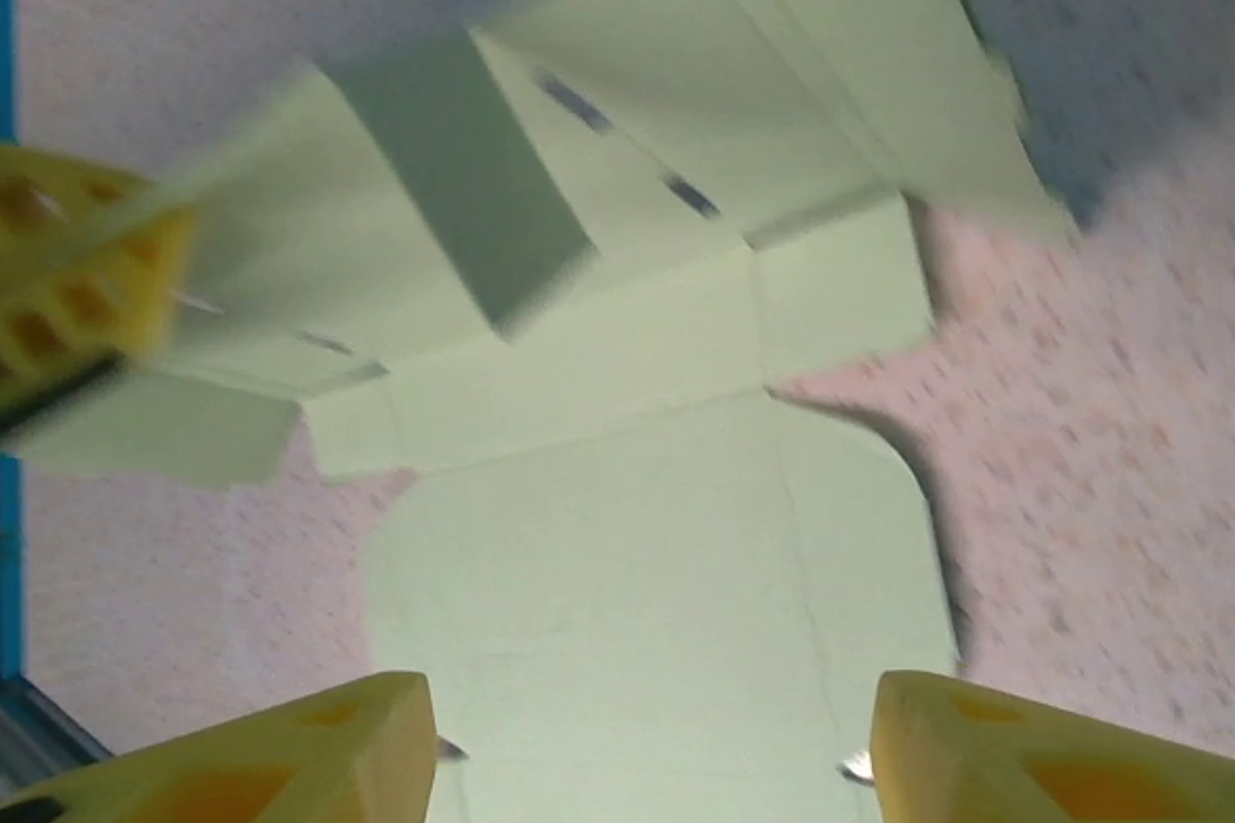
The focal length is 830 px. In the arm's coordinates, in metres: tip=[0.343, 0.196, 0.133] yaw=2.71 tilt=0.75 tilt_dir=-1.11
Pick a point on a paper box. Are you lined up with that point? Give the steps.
Paper box: at (656, 544)
Where the gripper would land, going straight down: (958, 546)
Offset right in the picture ≈ -0.088 m
Offset up in the picture ≈ -0.008 m
Picture right, in the arm's axes = (cos(yaw), sin(yaw)) = (cos(2.71), sin(2.71)) = (-0.908, 0.418)
Picture up, in the arm's axes = (-sin(yaw), cos(yaw)) = (-0.418, -0.908)
Move = offset right · picture right + offset up · picture up = -0.088 · (-0.908, 0.418) + (-0.008) · (-0.418, -0.908) = (0.083, -0.030) m
New position = tip + move = (0.343, 0.196) + (0.083, -0.030) = (0.426, 0.166) m
Distance to move = √(0.083² + (-0.030)²) = 0.088 m
Lined up (within 0.02 m)? 0.088 ≥ 0.02, so no
